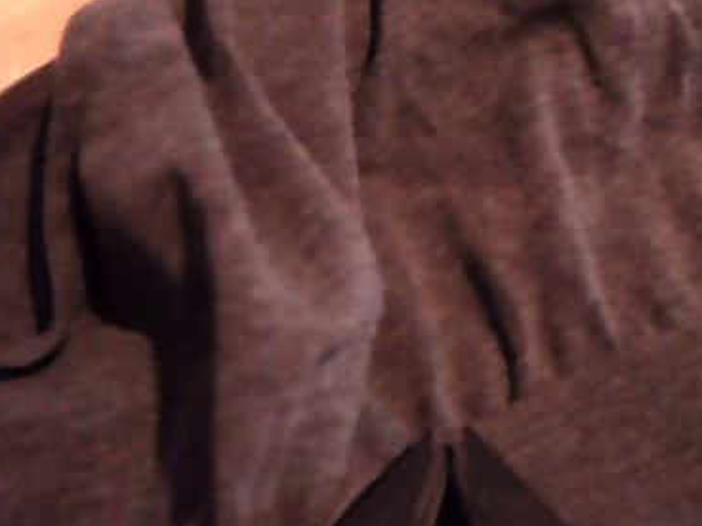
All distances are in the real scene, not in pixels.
How far are pixel (6, 164) and pixel (166, 408) from each other?
48 mm
How far are pixel (294, 389) and pixel (21, 21) from each other?
95 mm
How far are pixel (445, 525) and pixel (620, 521) from each other?
36 mm
If I'm looking through this camera, how far away is pixel (166, 408)?
128 mm
